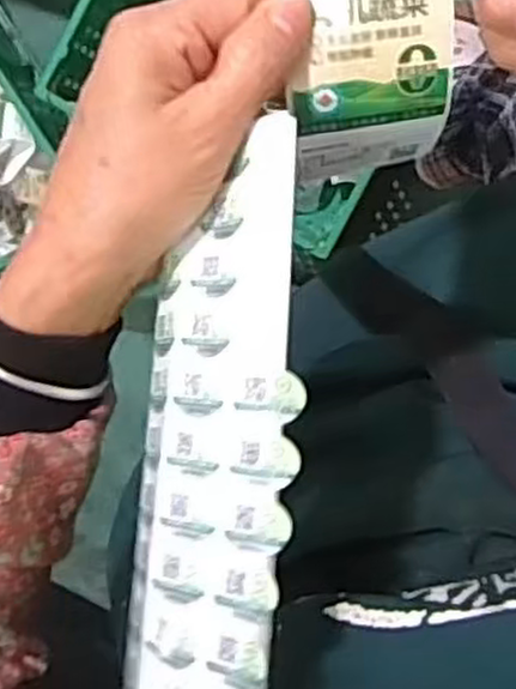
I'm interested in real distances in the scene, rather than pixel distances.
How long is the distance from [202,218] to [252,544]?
0.364 feet

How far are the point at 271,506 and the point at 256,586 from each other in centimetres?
2.5

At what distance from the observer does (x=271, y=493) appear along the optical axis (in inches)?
10.78

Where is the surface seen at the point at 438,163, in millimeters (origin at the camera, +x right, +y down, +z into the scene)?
(201, -201, 977)

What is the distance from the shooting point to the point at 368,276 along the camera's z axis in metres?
0.615

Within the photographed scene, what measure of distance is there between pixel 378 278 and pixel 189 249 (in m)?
0.319

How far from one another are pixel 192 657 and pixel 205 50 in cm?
19.4

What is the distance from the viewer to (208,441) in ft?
0.948

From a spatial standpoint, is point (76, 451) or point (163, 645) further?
point (76, 451)

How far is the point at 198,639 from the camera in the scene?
0.922ft

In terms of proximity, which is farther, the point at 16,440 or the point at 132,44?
the point at 16,440

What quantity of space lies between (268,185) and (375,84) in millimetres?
56

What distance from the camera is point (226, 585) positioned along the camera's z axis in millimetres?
278

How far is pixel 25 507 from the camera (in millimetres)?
331

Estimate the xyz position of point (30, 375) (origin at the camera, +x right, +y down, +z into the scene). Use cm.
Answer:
(-7.9, 1.1, 31.4)

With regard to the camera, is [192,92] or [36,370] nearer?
[192,92]

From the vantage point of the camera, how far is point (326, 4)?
0.292m

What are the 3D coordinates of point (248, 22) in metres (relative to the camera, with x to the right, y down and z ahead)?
(-0.003, -0.104, 0.287)

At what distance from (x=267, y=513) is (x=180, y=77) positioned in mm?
141

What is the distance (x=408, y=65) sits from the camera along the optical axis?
0.302 meters

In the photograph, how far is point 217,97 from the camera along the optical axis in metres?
0.282
